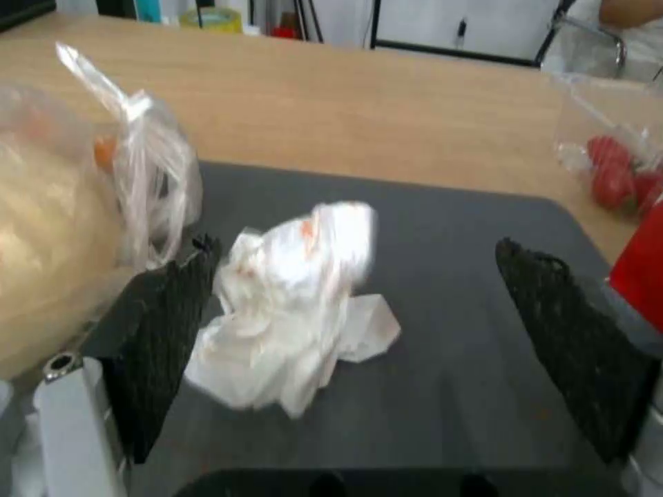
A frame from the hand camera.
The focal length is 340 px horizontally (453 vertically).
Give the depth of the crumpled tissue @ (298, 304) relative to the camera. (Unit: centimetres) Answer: 11 cm
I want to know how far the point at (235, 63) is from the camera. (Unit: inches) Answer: 14 in
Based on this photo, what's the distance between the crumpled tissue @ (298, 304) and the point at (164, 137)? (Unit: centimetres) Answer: 9 cm
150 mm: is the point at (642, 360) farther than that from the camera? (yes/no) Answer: No
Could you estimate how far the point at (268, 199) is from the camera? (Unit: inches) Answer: 8 in
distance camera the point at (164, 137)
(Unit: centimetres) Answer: 15 cm
